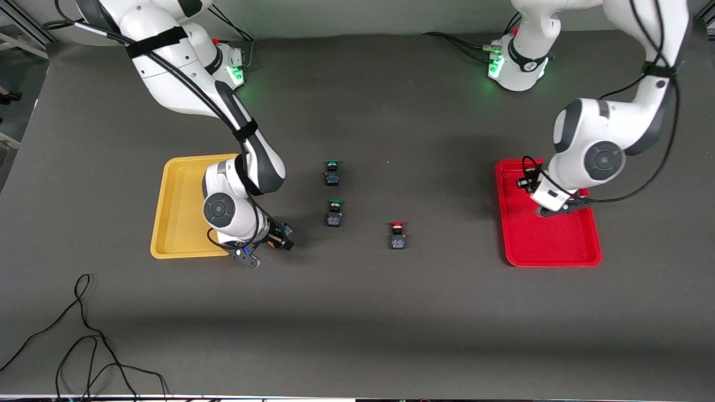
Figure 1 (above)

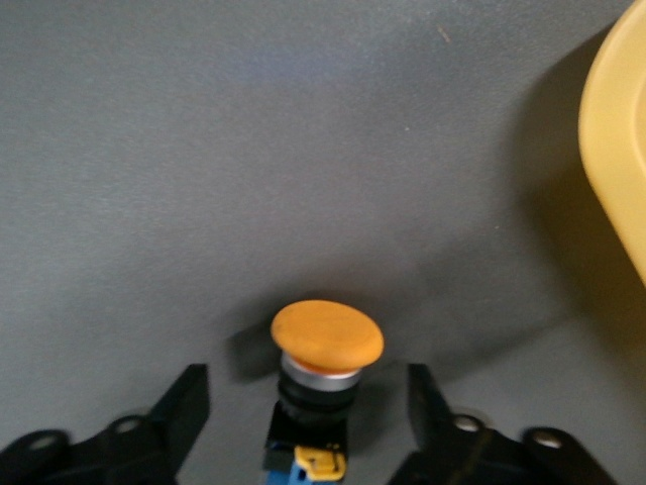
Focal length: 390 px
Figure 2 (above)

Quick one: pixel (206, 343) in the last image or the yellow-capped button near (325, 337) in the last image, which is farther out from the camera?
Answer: Pixel (206, 343) in the last image.
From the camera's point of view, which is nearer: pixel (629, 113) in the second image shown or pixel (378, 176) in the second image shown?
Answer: Going with pixel (629, 113) in the second image shown.
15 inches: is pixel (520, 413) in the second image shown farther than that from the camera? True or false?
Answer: False
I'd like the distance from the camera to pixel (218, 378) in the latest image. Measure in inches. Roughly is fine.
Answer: 6 inches, roughly.
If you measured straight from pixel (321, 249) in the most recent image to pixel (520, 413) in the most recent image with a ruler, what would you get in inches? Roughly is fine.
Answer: About 4 inches.
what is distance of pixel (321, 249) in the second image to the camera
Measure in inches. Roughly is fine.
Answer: About 6 inches from the camera.
